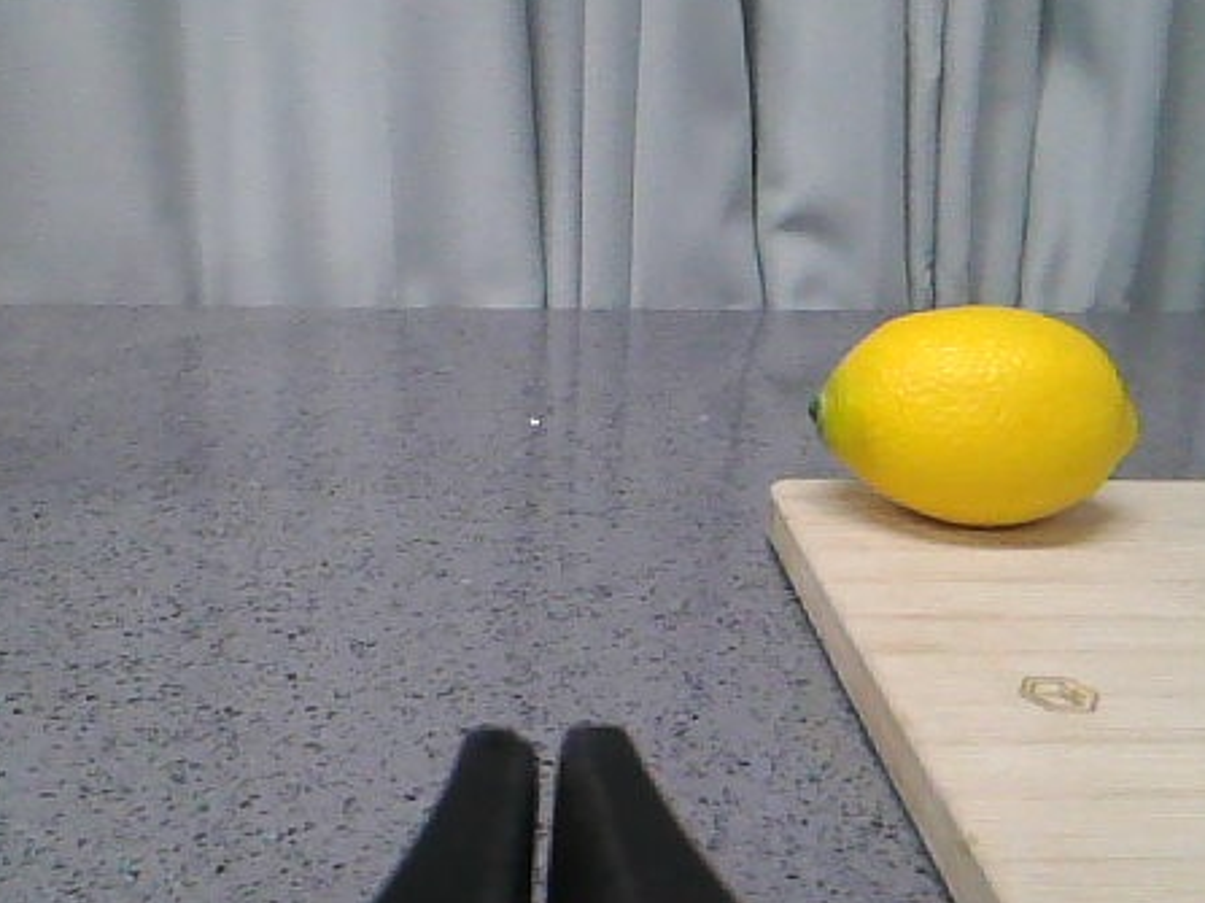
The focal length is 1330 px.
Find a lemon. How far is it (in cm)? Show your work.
Location: (979, 413)
Edge pixels: (812, 416), (1138, 416)
Size in pixels = 1138 − 812 = 326 px
Actual size ≈ 9.1 cm
Distance from the camera = focal length × actual size ÷ size in pixels = 1330 × 9.1 ÷ 326 = 37.1 cm
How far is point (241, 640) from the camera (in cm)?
36.3
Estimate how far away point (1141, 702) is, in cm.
30.2
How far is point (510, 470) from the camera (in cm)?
49.1
